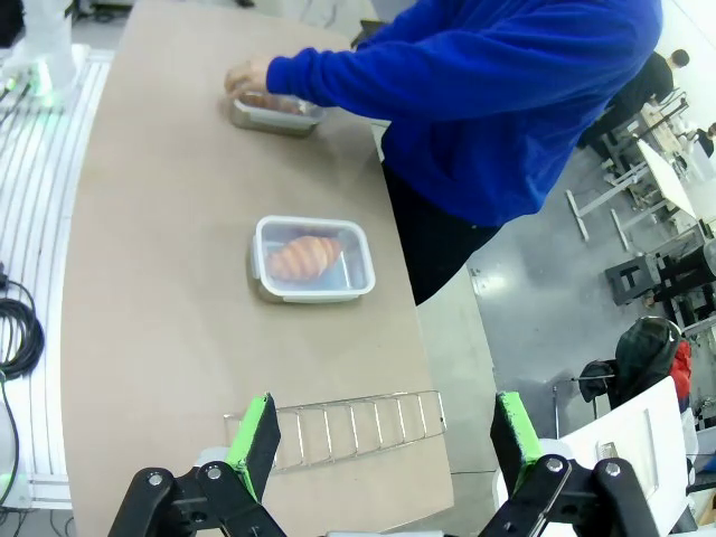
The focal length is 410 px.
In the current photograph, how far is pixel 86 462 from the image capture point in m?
0.41

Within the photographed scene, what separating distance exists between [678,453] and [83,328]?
1.78 meters

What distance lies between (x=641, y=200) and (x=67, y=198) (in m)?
5.28

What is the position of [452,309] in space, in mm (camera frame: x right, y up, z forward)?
(488, -165, 2038)

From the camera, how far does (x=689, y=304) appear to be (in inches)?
131.98

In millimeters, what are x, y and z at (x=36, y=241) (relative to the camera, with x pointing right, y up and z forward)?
(-596, 67, 585)

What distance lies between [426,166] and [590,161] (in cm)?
418.5

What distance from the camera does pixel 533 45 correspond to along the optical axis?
1.439 ft

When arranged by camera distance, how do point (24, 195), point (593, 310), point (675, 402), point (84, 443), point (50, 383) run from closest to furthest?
point (84, 443) → point (50, 383) → point (24, 195) → point (675, 402) → point (593, 310)

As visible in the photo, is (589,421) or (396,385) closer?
(396,385)

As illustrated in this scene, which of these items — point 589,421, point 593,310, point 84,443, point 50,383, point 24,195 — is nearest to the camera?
point 84,443

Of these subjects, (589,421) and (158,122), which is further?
(589,421)

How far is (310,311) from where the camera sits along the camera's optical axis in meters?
0.65

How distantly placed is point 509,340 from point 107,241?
207.0 cm

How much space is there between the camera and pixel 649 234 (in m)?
3.99

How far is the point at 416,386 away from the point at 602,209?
12.547 ft

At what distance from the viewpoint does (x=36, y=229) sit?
592 millimetres

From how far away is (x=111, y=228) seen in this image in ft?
1.78

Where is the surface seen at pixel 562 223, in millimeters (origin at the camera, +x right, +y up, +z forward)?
(1659, 438, 2986)

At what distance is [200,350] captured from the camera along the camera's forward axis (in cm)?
54.2

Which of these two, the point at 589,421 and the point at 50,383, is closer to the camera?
the point at 50,383

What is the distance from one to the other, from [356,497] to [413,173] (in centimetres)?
61.0

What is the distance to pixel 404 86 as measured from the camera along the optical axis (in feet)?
1.74
